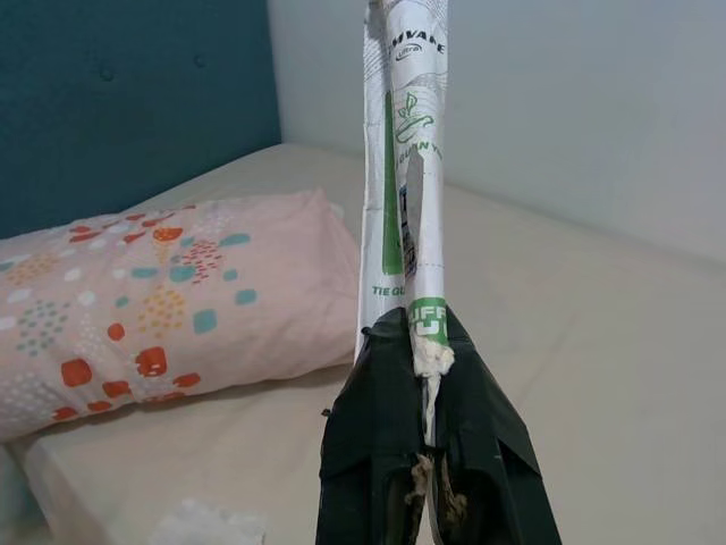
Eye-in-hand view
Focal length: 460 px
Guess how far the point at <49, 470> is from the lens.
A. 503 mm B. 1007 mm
A

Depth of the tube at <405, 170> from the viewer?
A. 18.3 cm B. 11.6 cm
B

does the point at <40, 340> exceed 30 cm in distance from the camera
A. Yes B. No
A

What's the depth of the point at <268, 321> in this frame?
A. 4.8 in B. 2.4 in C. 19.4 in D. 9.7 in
C

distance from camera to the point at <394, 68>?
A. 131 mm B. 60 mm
A

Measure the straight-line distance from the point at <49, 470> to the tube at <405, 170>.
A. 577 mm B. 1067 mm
A

